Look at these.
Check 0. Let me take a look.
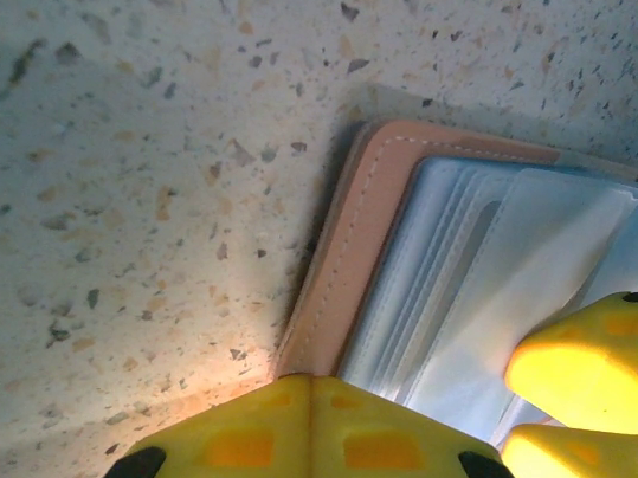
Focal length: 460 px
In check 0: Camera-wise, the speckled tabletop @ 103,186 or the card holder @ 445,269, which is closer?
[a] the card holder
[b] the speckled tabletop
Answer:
b
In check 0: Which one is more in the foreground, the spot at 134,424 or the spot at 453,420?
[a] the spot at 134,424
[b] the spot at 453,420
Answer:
a
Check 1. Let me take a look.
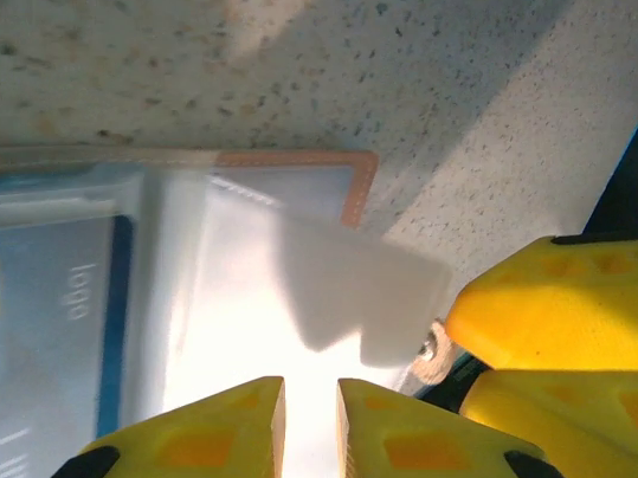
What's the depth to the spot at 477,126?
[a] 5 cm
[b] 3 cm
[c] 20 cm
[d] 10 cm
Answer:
c
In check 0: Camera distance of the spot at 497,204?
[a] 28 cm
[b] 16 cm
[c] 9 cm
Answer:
c
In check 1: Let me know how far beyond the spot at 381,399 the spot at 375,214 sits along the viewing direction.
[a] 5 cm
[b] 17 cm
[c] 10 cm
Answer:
c
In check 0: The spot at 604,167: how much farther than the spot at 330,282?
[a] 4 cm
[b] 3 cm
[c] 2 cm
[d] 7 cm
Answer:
a
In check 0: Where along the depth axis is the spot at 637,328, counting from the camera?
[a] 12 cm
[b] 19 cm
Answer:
a
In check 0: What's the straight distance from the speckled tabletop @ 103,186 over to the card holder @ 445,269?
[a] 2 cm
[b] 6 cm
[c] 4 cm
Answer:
b
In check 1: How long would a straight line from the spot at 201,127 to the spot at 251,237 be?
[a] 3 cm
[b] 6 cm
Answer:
a
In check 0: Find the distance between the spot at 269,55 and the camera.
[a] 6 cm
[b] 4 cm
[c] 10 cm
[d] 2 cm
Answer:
a
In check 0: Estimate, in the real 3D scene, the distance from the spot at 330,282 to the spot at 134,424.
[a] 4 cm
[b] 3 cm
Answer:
a
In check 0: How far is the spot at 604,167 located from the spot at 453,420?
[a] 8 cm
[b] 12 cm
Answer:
a
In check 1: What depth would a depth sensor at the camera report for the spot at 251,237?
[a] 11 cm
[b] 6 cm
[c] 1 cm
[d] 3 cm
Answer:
a
